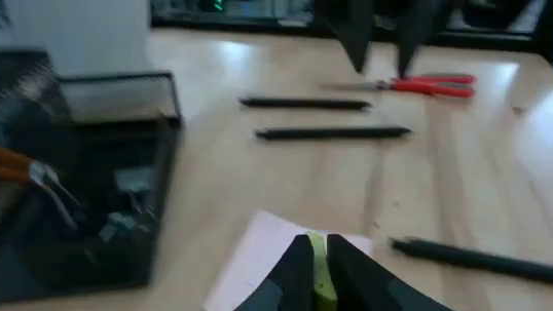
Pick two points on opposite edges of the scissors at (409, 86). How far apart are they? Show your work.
True span ≈ 17.7 cm
Opposite edges: (323, 86), (472, 86)
Apparent span = 472 - 323 = 149 px
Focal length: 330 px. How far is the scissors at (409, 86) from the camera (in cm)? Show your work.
Depth = focal length * true span / apparent span = 330 * 17.7 / 149 = 39.2 cm
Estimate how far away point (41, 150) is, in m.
0.191
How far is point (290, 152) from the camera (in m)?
0.290
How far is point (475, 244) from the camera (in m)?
0.203
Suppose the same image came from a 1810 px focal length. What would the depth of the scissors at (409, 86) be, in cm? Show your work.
Depth = focal length * true span / apparent span = 1810 * 17.7 / 149 = 215.0 cm
